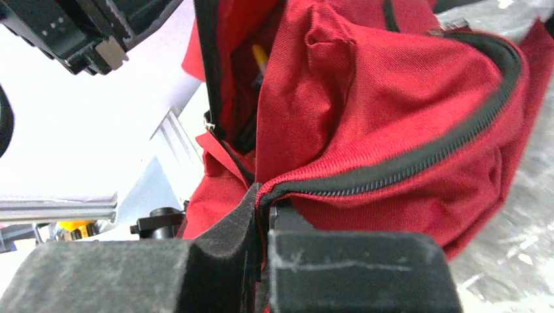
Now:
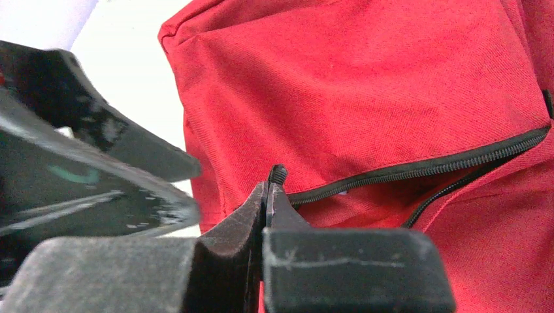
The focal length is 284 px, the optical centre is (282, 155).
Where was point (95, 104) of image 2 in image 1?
moved
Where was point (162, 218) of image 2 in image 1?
moved
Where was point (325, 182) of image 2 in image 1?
moved
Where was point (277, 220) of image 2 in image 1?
on the gripper
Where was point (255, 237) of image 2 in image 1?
on the gripper
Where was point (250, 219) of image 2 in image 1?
on the gripper
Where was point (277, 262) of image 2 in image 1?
on the gripper
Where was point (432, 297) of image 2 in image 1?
on the gripper
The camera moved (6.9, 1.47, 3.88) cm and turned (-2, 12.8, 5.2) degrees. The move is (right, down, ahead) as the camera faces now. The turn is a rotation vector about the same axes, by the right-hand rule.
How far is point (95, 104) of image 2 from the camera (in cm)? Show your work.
In image 1: it moved, so can't triangulate
Estimated depth ≈ 18.6 cm
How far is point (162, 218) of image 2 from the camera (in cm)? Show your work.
In image 1: it moved, so can't triangulate
Estimated depth ≈ 13.3 cm
